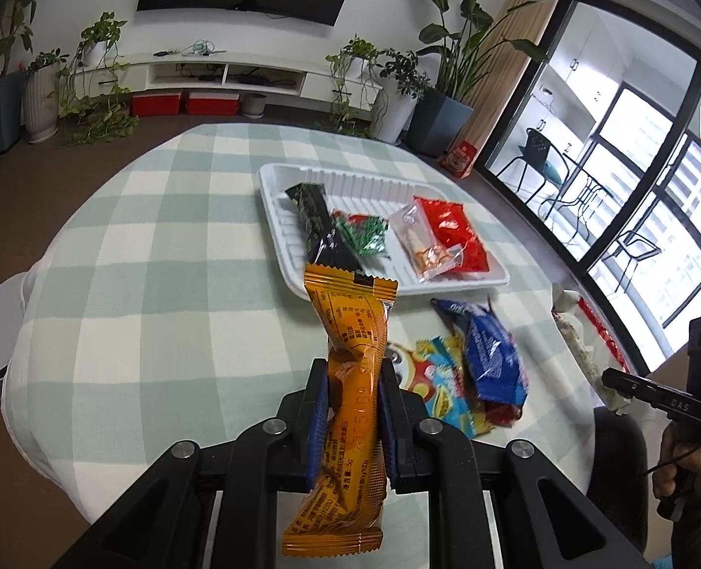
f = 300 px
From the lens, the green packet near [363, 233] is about 0.313 m away.
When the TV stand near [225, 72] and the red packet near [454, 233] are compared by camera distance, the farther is the TV stand.
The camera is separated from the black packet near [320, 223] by 0.270 m.
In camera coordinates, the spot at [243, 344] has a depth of 0.203 m.
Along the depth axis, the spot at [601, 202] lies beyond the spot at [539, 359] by 2.128 m.
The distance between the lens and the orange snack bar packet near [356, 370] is 0.099 m.
